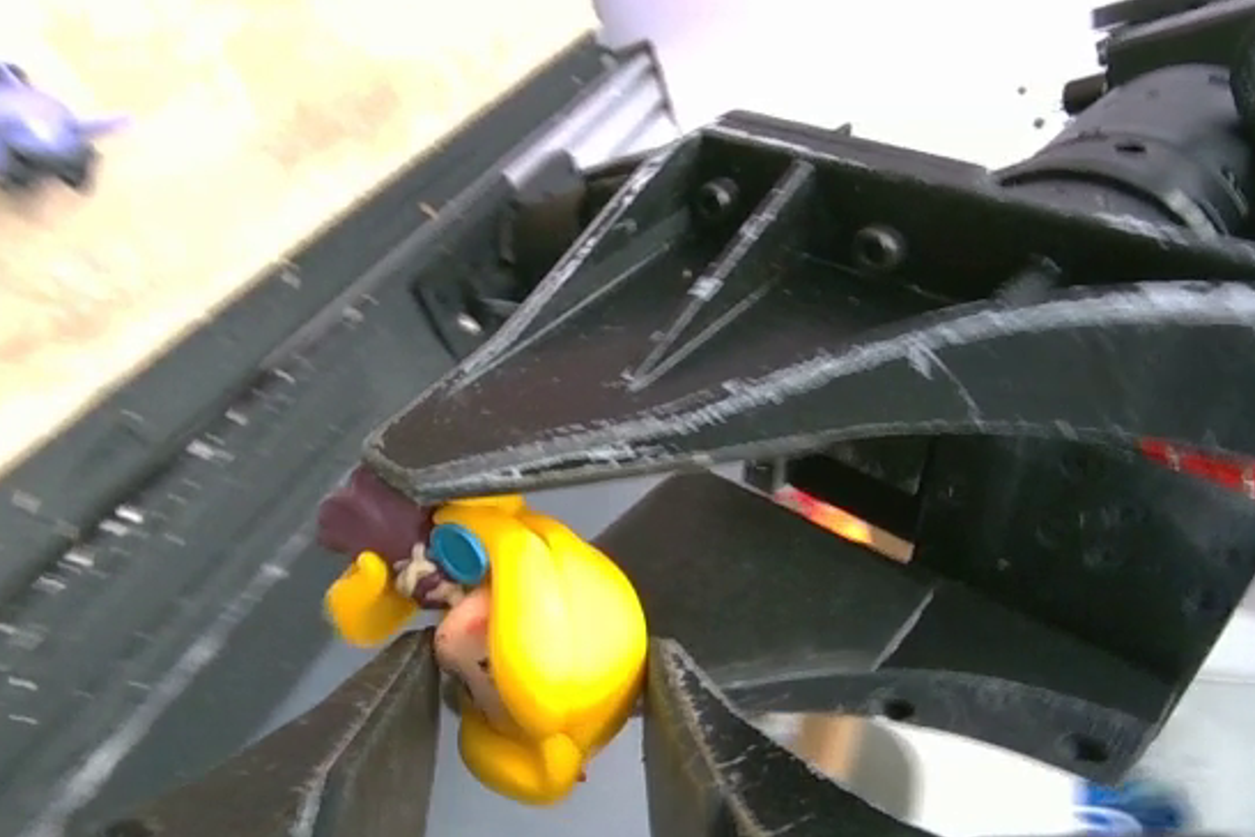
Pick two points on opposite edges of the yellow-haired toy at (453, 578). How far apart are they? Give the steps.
Physical size ≈ 5.4 cm
Opposite edges: (351, 476), (611, 736)
Apparent size = √((611 - 351)² + (736 - 476)²) = 368 px
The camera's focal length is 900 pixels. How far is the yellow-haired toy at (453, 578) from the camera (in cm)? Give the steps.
Depth = focal length × physical size / apparent size = 900 × 5.4 / 368 = 13.2 cm
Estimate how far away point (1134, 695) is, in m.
0.151
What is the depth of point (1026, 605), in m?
0.163
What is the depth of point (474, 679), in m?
0.131
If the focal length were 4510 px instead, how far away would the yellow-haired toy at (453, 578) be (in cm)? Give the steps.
Depth = focal length × physical size / apparent size = 4510 × 5.4 / 368 = 66.2 cm
